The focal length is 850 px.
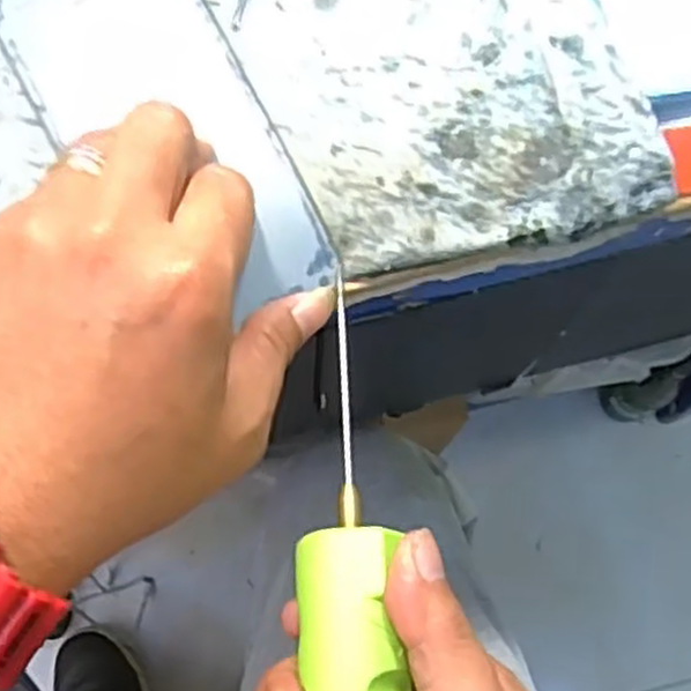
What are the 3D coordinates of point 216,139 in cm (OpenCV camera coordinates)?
(-4.5, -6.9, 31.2)

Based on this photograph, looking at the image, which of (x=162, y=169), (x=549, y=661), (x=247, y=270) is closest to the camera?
(x=162, y=169)

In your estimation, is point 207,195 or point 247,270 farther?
point 247,270

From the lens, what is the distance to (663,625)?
1028 millimetres

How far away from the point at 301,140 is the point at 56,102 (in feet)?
0.286

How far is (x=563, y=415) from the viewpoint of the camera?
1101mm

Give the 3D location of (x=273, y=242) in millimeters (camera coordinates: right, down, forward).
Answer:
(-25, -34, 307)

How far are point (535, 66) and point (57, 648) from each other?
0.902m

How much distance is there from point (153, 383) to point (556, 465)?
0.928m

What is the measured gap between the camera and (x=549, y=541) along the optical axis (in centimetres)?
106.9

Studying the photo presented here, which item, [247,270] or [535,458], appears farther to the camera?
[535,458]

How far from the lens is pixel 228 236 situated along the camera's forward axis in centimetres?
24.7

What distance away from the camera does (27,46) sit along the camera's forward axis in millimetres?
323

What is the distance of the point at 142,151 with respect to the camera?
9.88 inches

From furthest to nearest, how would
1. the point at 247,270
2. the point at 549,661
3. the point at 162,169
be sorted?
the point at 549,661, the point at 247,270, the point at 162,169

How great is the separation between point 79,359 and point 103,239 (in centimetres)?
3.2

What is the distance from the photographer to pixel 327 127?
31.7 centimetres

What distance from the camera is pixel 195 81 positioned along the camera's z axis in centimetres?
31.9

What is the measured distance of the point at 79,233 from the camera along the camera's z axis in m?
0.232

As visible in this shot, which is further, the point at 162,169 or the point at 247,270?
the point at 247,270

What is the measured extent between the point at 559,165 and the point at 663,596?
0.883 m

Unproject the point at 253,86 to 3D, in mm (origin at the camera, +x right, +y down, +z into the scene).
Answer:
(-33, -89, 320)
